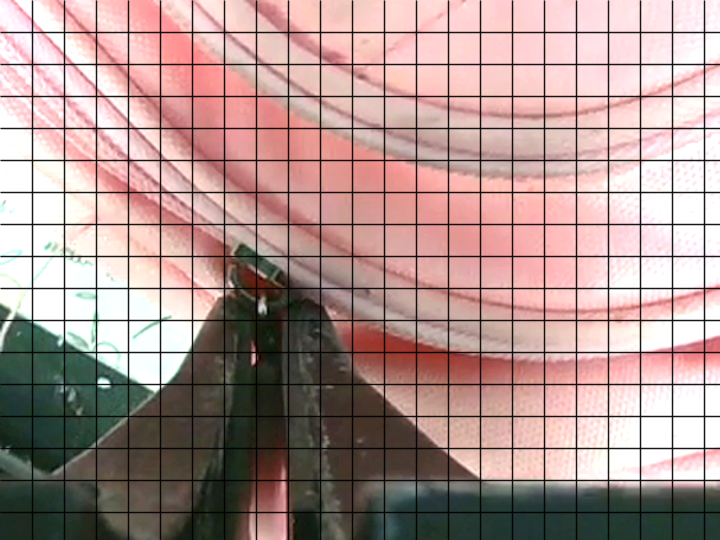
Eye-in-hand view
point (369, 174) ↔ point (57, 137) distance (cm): 5
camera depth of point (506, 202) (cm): 14
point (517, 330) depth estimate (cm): 14
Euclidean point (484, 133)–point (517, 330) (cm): 3
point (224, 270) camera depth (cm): 14
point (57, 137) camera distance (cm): 13
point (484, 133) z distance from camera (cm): 13
